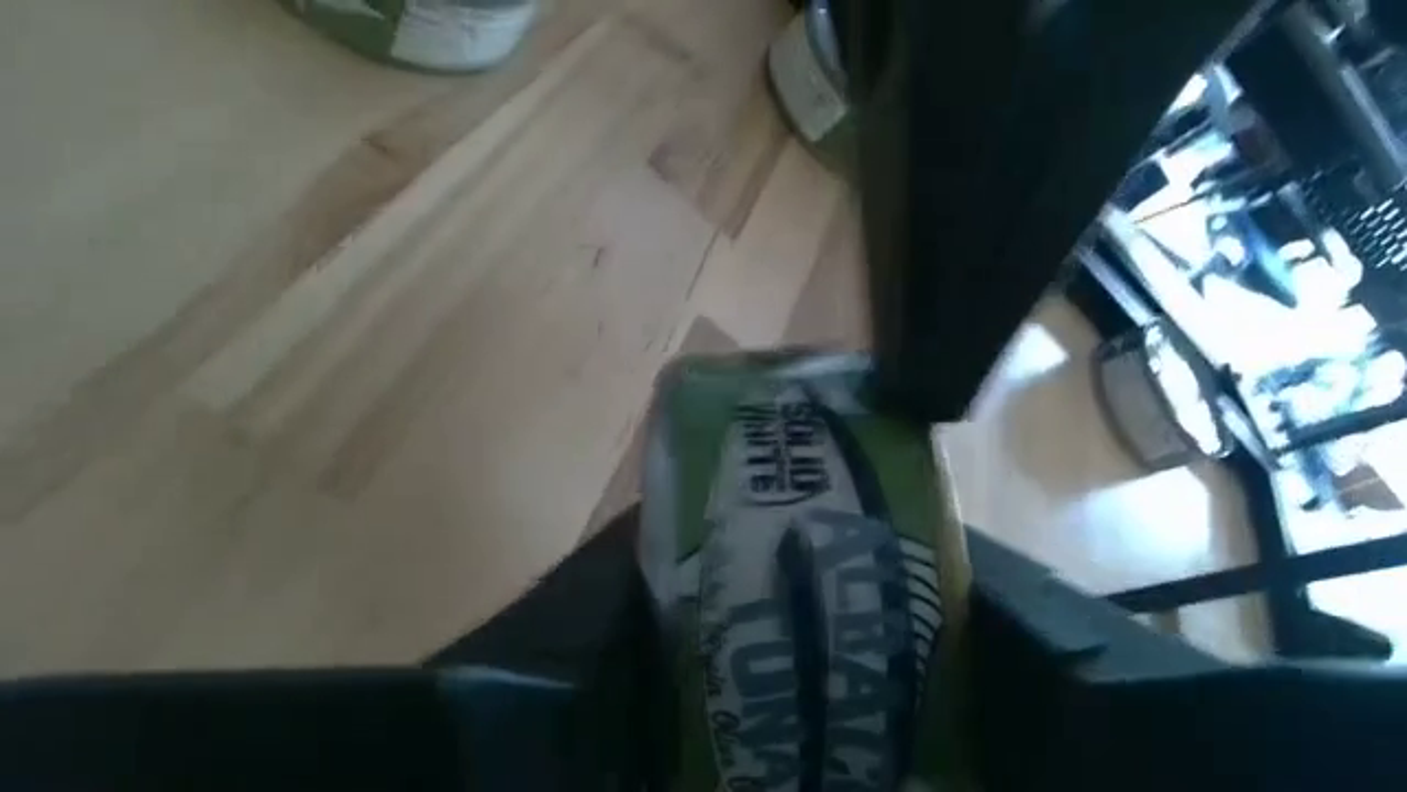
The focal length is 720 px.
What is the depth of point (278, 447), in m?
0.145
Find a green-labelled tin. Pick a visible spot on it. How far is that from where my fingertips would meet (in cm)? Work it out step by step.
Where the fingertips would meet: at (786, 519), depth ≈ 10.9 cm
Green-labelled tin: at (794, 480), depth ≈ 7.8 cm
Ahead = object depth - fingertip depth = 7.8 - 10.9 = -3.1 cm
Right of the fingertips ≈ -0.2 cm
Down from the fingertips ≈ -0.9 cm
Total distance = √(ahead² + right² + down²) = √((-3.1)² + (-0.2)² + (-0.9)²) = 3.2 cm
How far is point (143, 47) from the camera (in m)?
0.161
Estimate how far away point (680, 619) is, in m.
0.072
